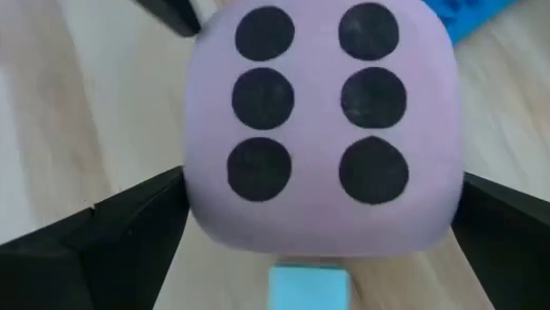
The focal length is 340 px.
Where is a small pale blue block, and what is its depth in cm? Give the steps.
Location: (308, 288)
Edges: (270, 288), (348, 288)
Size in the image = 348 − 270 = 78 px
Physical size ≈ 3.2 cm
Distance from the camera = focal length × physical size / size in the image = 340 × 3.2 / 78 = 13.9 cm
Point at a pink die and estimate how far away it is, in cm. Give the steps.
Location: (324, 157)
Edges: (186, 116), (459, 116)
Size in the image = 459 − 186 = 273 px
Physical size ≈ 7.2 cm
Distance from the camera = focal length × physical size / size in the image = 340 × 7.2 / 273 = 9.0 cm
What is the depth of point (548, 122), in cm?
15.7
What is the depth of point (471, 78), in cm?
16.6
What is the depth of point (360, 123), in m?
0.087
